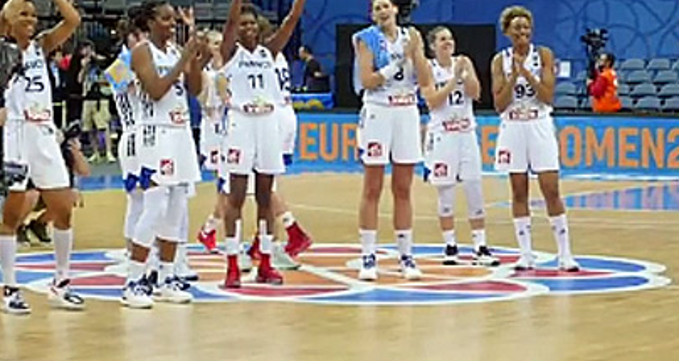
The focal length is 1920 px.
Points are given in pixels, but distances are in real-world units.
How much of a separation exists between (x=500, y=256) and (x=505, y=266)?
830mm

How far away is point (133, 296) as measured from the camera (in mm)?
12840

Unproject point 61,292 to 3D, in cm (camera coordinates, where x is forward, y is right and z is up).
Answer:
(1281, -186, -75)

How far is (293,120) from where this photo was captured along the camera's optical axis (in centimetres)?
1489

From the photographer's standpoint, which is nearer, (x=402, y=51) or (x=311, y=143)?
(x=402, y=51)

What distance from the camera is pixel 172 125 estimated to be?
1285 cm

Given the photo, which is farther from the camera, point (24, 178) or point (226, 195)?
point (226, 195)

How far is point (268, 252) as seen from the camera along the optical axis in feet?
46.6

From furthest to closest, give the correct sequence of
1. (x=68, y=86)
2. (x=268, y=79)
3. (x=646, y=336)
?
1. (x=68, y=86)
2. (x=268, y=79)
3. (x=646, y=336)

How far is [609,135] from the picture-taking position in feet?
93.2

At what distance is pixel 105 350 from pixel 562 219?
203 inches

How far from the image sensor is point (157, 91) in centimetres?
1262

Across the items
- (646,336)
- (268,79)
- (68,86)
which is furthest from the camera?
(68,86)

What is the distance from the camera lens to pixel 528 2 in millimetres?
35966

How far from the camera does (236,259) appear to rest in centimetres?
1403

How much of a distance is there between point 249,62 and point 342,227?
5632mm

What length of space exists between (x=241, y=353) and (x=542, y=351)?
1702 millimetres

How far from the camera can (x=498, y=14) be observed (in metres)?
35.4

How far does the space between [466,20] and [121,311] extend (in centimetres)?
2392

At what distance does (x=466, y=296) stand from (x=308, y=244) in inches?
84.2

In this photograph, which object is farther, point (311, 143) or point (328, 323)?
point (311, 143)

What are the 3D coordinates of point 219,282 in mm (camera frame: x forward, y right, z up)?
(14271, -893, -761)

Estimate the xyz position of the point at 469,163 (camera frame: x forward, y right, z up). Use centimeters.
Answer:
(1627, 110, 14)
